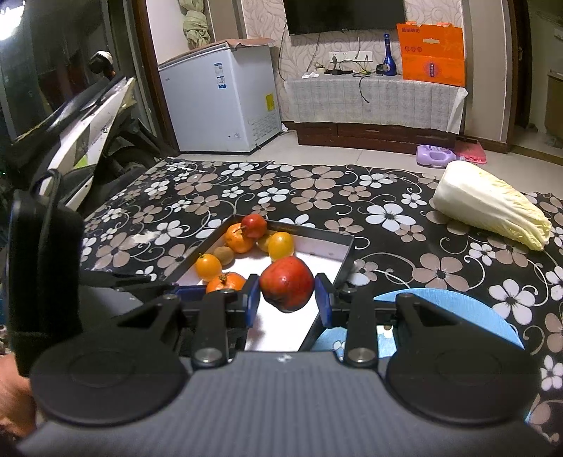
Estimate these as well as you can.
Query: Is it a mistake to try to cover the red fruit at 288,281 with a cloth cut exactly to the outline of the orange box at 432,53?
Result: No
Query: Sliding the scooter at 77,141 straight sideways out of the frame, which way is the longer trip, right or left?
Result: Right
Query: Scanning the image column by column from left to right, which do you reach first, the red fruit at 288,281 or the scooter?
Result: The scooter
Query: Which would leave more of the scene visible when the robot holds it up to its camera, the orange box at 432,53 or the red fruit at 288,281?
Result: The red fruit
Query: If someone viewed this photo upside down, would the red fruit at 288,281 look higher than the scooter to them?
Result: Yes
